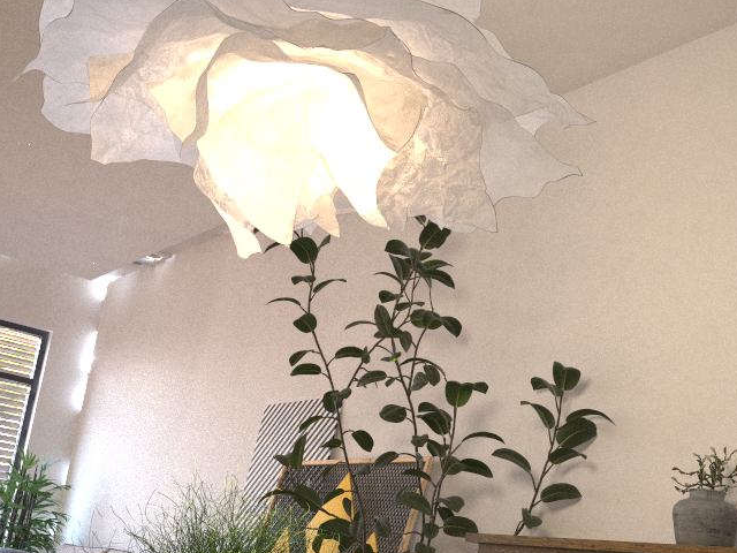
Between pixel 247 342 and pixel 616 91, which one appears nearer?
pixel 616 91

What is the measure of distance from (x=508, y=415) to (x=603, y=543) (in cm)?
136

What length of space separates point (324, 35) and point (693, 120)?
3478mm

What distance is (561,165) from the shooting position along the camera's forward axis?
6.89 feet

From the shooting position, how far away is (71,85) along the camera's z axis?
2.10 metres

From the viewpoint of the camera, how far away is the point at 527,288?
5.26 meters

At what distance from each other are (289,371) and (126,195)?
1852 mm

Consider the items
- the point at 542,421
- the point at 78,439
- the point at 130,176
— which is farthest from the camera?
the point at 78,439

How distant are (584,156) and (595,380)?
3.97 feet

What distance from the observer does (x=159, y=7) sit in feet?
5.79

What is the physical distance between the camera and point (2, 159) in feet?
23.7

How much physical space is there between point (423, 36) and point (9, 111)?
16.8ft

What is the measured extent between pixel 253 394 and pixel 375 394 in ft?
4.98

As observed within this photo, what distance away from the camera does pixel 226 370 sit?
7.80 metres

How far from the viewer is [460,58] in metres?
1.89

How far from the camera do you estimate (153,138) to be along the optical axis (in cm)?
225

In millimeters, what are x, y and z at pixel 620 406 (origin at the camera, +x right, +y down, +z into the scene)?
(1129, 581, 4533)

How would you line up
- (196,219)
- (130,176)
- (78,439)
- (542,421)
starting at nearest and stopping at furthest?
(542,421) → (130,176) → (196,219) → (78,439)

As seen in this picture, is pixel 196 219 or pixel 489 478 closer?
pixel 489 478

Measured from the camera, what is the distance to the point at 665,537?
4.13 meters

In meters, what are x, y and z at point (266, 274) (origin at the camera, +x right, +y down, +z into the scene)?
(-0.77, -0.01, 7.70)

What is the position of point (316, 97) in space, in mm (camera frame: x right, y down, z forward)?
(-94, -321, 1852)

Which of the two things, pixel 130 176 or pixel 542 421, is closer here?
pixel 542 421
